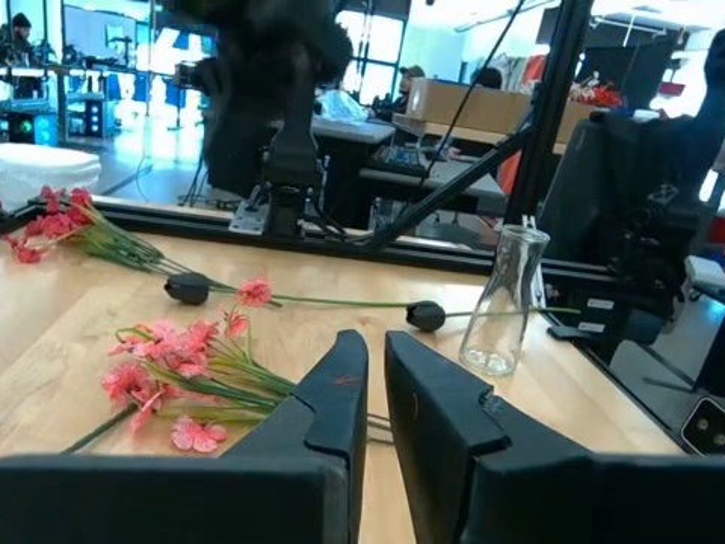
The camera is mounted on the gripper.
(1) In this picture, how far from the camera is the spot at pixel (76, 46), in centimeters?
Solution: About 397.3 centimeters
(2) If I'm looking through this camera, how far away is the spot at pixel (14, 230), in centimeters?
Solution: About 63.5 centimeters
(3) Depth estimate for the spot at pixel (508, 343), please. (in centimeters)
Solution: About 51.0 centimeters
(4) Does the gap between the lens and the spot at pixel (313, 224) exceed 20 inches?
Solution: Yes
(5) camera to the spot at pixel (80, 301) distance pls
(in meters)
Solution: About 0.491 meters
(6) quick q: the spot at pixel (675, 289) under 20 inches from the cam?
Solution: No
